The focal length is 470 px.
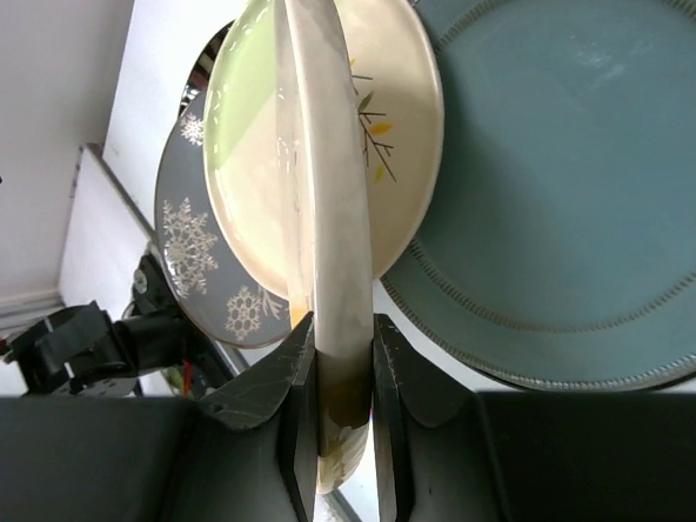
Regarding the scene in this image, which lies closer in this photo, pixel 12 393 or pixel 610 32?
pixel 610 32

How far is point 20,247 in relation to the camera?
0.648m

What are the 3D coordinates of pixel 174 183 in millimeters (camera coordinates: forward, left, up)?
(412, 155, 69)

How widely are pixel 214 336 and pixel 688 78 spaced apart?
347 millimetres

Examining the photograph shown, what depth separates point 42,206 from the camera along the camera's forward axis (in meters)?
0.623

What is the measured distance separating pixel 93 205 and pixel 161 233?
258 millimetres

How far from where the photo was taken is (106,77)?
555 millimetres

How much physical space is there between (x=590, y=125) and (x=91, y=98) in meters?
0.571

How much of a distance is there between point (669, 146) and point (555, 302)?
0.279ft

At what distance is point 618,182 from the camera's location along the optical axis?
0.681 ft

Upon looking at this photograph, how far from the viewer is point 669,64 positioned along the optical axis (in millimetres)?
187

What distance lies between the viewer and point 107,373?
411mm

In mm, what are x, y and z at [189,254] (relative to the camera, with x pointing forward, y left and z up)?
(413, 141, 6)

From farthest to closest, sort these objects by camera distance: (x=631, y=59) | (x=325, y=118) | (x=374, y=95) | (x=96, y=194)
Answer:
(x=96, y=194)
(x=374, y=95)
(x=631, y=59)
(x=325, y=118)

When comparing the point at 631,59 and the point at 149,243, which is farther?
the point at 149,243

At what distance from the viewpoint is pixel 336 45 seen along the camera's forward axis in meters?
0.108

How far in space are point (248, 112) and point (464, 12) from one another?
163 millimetres

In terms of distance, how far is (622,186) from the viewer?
20.7 centimetres

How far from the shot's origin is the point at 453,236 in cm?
26.3

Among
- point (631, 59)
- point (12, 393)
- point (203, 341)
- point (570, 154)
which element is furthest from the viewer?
point (203, 341)

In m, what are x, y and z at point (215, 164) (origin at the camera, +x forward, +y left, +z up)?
(0.359, 0.103, 0.076)

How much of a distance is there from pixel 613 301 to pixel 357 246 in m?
0.164

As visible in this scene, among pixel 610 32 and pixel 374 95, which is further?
pixel 374 95
